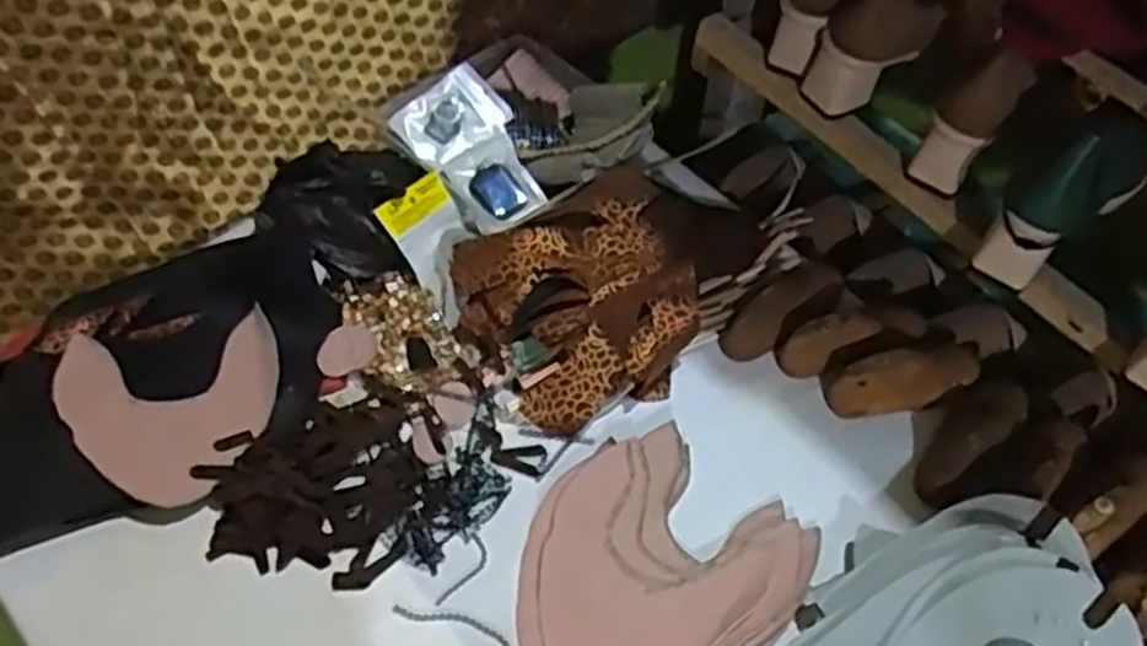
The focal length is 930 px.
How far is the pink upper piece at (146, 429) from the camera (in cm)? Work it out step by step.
Endpoints: (51, 399), (276, 399)
True size ~ 17.8 cm
Size in the image = 276 - 51 = 225 px
Depth = focal length * true size / size in the image = 930 * 17.8 / 225 = 73.6 cm
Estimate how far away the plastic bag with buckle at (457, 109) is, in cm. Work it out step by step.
Endpoints: (408, 151), (491, 88)
True size ~ 9.8 cm
Size in the image = sqrt((491 - 408)**2 + (151 - 88)**2) = 104 px
Depth = focal length * true size / size in the image = 930 * 9.8 / 104 = 87.6 cm
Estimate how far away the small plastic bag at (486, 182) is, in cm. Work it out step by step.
Endpoints: (469, 148), (516, 225)
True size ~ 8.2 cm
Size in the image = sqrt((516 - 469)**2 + (225 - 148)**2) = 90 px
Depth = focal length * true size / size in the image = 930 * 8.2 / 90 = 84.7 cm
